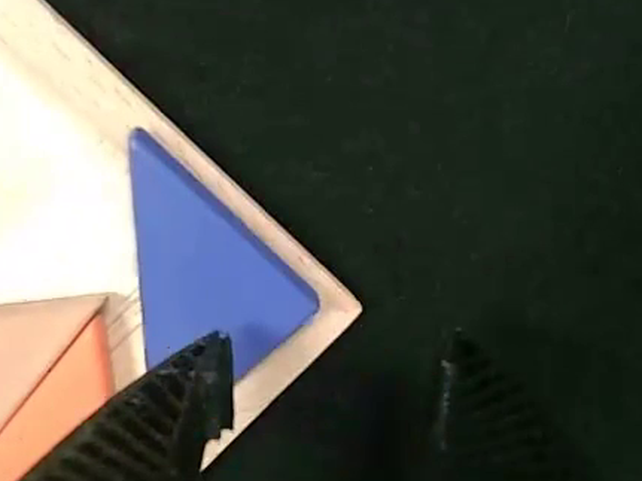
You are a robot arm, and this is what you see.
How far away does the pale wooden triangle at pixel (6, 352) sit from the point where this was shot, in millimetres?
136 millimetres
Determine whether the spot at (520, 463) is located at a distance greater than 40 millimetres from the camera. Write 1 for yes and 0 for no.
1
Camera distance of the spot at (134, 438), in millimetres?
98 millimetres
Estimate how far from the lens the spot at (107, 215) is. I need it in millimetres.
134 millimetres
